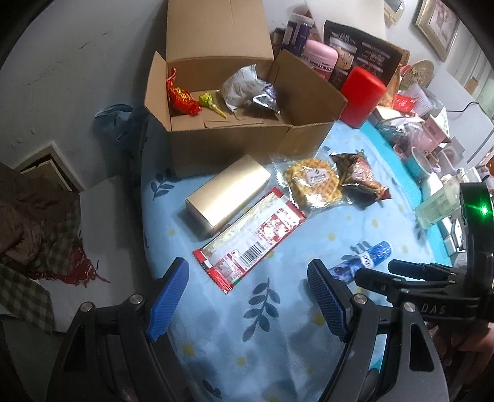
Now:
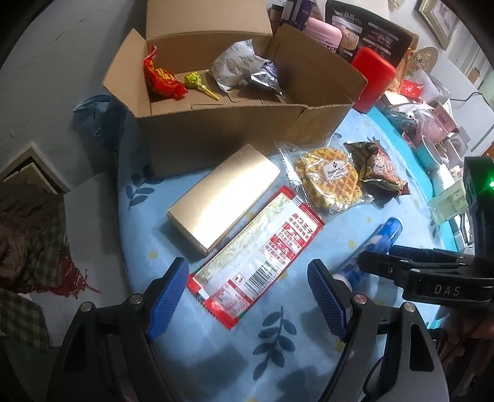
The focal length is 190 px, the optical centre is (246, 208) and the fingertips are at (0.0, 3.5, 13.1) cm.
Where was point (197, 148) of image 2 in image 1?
[209, 156]
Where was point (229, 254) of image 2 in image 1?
[229, 235]
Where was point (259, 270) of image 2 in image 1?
[251, 248]
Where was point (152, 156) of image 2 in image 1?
[174, 160]
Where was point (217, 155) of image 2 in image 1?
[223, 162]
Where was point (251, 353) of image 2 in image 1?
[242, 316]
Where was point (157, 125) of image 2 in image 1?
[179, 137]
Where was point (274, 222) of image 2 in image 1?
[265, 213]
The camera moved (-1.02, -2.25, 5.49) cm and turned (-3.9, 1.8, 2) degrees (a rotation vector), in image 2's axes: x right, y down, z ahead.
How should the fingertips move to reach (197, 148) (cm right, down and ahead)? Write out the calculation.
Same point in image 1: (209, 156)
Lens distortion: small
Corrected for the turn = (209, 156) rotated by (3.9, -1.8, -2) degrees = (200, 143)
Parallax in y = 143 − 148 = -5 px, too small to triangulate
Depth by eye ≈ 16.1 cm
Right of the camera ≈ -4.4 cm
Down from the camera ≈ -5.5 cm
From the fingertips = (right, down, depth) − fingertips = (-4.4, -5.5, 16.1) − (0.0, 3.5, 13.1) = (-4.4, -9.0, 3.0) cm
Between the fingers? no
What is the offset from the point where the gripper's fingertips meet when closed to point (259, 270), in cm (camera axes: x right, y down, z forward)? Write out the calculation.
Same point in image 1: (251, 248)
Lens distortion: too large to triangulate
Depth by eye ≈ 15.3 cm
Right of the camera ≈ 1.1 cm
Down from the camera ≈ 5.2 cm
From the fingertips = (right, down, depth) − fingertips = (1.1, 5.2, 15.3) − (0.0, 3.5, 13.1) = (1.1, 1.7, 2.2) cm
Between the fingers? no
